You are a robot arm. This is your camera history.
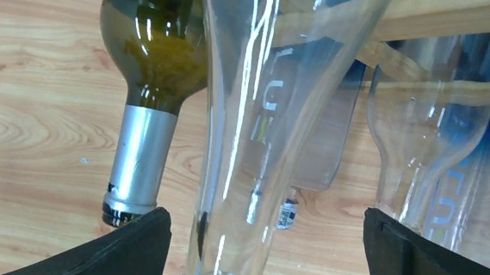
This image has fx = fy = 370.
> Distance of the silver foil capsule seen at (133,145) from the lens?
Maybe 20.1 centimeters.
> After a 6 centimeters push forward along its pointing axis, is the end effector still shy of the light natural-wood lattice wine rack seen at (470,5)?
nope
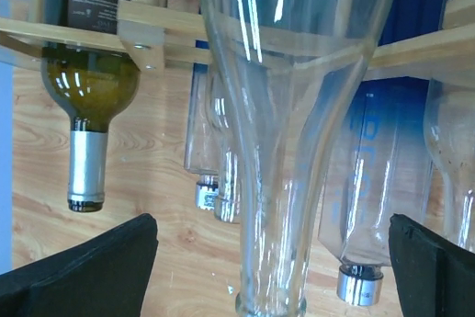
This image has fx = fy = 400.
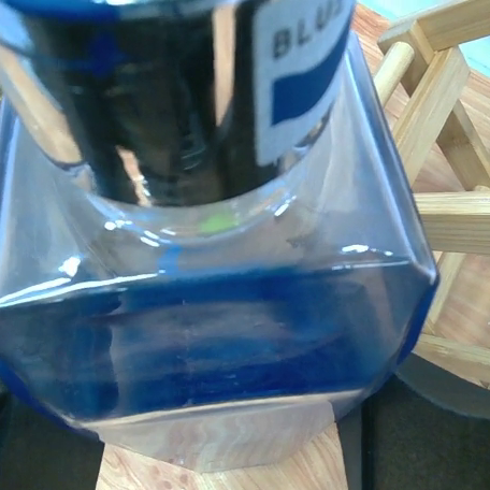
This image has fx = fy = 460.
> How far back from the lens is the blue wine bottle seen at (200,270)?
Approximately 6.1 centimeters.
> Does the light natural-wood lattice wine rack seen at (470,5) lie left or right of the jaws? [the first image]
Right for the light natural-wood lattice wine rack seen at (470,5).
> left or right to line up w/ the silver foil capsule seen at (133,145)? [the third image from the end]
Hmm, left.
